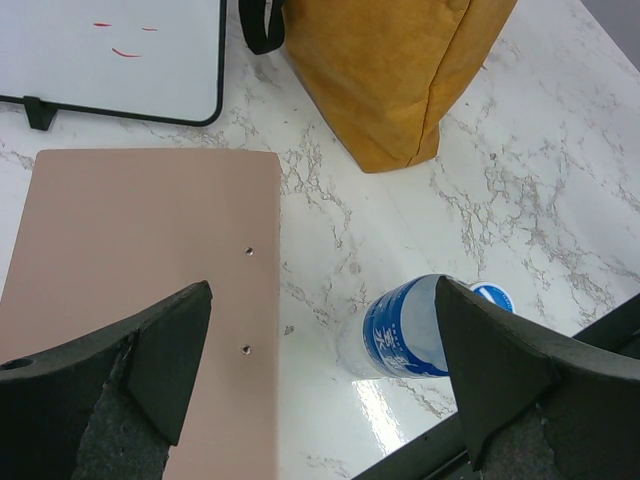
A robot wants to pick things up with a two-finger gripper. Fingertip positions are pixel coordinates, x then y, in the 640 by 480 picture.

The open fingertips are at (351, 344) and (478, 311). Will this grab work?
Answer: No

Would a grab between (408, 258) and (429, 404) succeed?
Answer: Yes

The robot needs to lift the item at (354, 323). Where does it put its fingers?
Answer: [[402, 267], [414, 392]]

